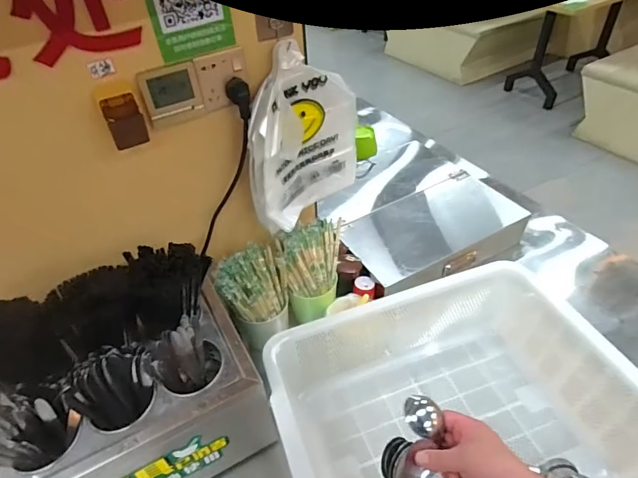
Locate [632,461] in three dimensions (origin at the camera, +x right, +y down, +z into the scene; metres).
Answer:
(0.491, 0.349, 0.688)

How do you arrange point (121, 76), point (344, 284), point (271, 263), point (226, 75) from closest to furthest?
point (121, 76) → point (226, 75) → point (271, 263) → point (344, 284)

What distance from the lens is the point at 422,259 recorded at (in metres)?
1.05

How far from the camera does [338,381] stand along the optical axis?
0.86 metres

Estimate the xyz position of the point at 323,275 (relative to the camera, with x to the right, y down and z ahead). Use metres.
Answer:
(0.008, 0.077, 0.905)

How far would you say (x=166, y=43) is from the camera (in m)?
0.62

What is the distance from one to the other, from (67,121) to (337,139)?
48.1 cm

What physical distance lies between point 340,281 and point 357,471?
38.7 centimetres

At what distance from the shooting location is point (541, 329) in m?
0.84

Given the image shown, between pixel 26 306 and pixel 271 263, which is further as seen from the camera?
pixel 271 263

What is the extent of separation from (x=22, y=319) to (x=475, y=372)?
2.743 ft

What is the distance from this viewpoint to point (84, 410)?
61.5 cm

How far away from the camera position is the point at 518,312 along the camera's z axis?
0.88m

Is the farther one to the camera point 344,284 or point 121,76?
point 344,284

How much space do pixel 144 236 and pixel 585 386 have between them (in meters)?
0.86

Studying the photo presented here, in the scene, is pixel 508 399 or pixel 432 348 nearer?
pixel 508 399

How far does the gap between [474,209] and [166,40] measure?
33.84 inches

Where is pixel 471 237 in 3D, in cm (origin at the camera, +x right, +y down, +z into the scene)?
(39.0, -0.4, 110.7)

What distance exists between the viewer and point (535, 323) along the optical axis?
2.798 ft

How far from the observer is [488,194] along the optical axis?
1.16 m

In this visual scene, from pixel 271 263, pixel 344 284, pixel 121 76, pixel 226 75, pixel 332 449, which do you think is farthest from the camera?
pixel 344 284

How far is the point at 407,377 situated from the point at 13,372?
698 millimetres

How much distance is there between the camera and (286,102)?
28.61 inches
